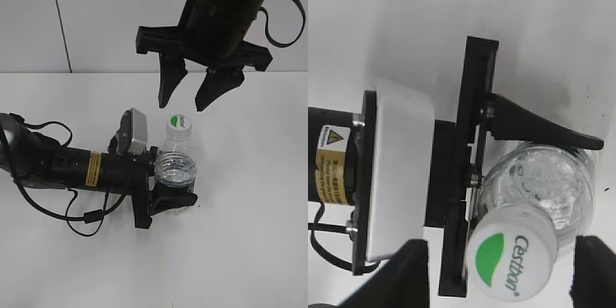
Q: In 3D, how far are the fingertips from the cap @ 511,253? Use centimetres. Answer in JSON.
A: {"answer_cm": 1.8}
